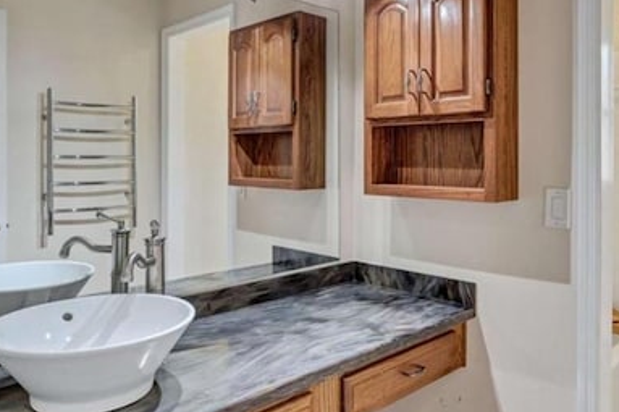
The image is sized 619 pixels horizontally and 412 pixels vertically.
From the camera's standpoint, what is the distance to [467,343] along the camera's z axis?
6.16 feet

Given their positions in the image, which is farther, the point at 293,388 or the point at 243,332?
the point at 243,332

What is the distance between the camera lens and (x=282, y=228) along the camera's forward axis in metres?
2.08

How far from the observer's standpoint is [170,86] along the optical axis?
174cm

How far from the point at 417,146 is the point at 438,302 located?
1.90 ft

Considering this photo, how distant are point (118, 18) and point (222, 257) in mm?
850

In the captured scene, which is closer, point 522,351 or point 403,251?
point 522,351

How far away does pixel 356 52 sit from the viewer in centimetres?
218

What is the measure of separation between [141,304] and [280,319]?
479 mm

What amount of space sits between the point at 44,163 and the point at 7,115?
0.15 meters

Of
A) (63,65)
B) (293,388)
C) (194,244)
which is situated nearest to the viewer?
(293,388)

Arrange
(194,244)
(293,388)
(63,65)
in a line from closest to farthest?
(293,388)
(63,65)
(194,244)

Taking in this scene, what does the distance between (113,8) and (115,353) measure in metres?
1.07

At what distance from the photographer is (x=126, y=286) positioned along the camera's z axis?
162 centimetres

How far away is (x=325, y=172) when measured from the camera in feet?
7.19

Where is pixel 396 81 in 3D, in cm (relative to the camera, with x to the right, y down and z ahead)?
(31, -44, 181)

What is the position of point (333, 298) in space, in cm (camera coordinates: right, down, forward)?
(9, 34, 198)

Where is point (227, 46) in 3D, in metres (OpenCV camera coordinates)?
(-0.29, -0.57, 1.87)

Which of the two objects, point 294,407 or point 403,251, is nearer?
point 294,407

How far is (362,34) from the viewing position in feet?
6.94

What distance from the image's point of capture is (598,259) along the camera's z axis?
4.93ft

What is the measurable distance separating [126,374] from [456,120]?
3.92 ft

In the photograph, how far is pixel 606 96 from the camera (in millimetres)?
1489
